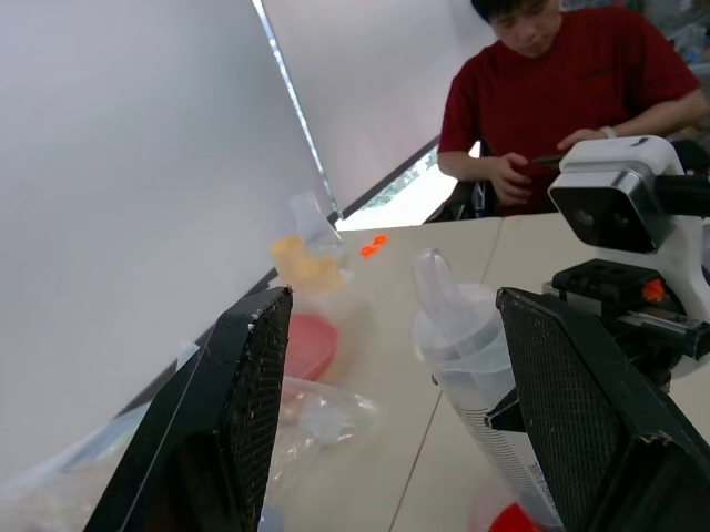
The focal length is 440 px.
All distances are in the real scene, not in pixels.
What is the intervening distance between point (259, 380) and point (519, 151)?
1.100 m

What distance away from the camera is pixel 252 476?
0.229 feet

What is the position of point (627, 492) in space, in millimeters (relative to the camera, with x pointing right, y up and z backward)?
(39, -32, -61)

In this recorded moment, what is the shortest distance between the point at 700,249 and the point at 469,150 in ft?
3.293

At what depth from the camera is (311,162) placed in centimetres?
108.5

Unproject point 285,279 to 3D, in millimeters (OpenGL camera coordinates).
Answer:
(-102, -17, -642)

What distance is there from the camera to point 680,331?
16.6 cm

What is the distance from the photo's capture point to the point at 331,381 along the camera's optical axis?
53.0 cm

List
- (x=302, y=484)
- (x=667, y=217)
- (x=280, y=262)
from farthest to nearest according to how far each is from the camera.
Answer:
1. (x=280, y=262)
2. (x=302, y=484)
3. (x=667, y=217)

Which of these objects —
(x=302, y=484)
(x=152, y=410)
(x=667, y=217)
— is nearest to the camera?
(x=152, y=410)

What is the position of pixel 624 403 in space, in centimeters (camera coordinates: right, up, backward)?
(3.8, -1.9, -6.1)

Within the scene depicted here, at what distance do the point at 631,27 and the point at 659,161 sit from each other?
985 millimetres

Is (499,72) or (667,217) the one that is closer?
(667,217)

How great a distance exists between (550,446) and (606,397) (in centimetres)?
2.2

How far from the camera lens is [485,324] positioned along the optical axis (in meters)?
0.212

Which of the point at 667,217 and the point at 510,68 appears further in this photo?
the point at 510,68

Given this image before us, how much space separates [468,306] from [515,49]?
0.944 m

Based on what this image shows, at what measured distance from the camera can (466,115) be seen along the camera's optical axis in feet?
3.548

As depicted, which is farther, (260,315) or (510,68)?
(510,68)

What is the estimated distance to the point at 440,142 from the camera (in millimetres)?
1164

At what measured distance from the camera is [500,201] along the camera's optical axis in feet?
3.405

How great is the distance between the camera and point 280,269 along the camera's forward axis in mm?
649
